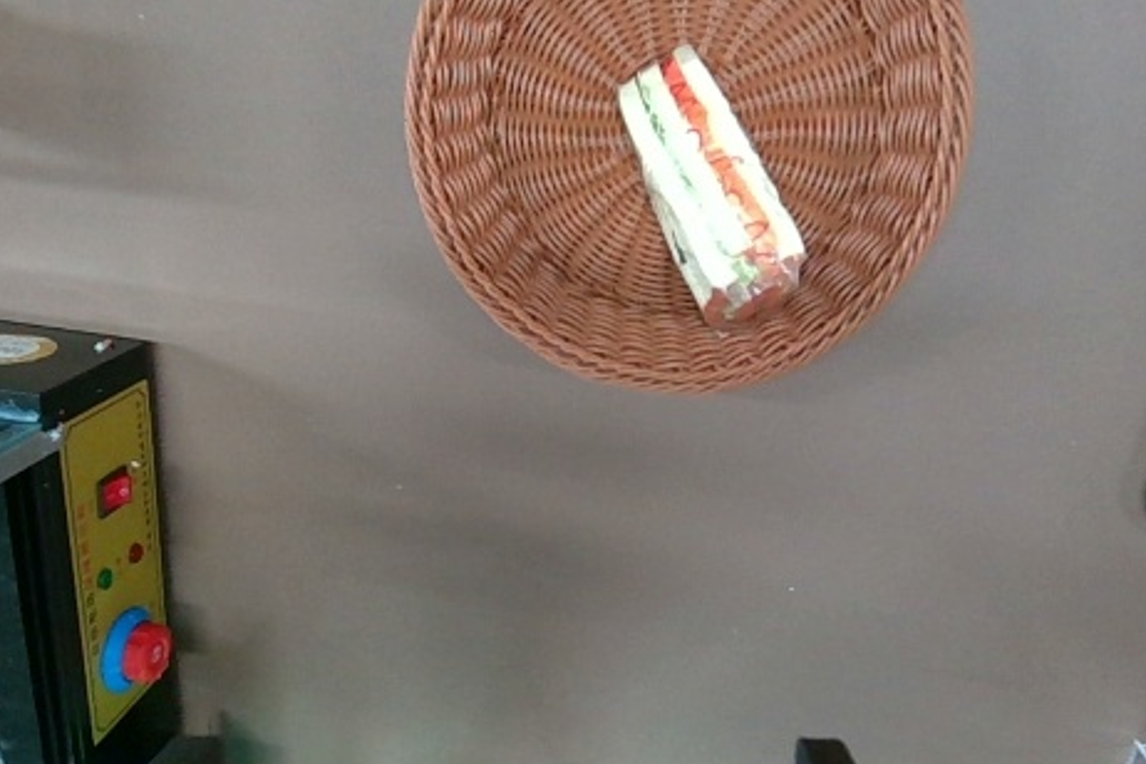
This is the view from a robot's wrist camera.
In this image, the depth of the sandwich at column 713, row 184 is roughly 470 mm.
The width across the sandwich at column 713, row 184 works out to 57 mm.
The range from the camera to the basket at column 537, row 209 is 568 mm.
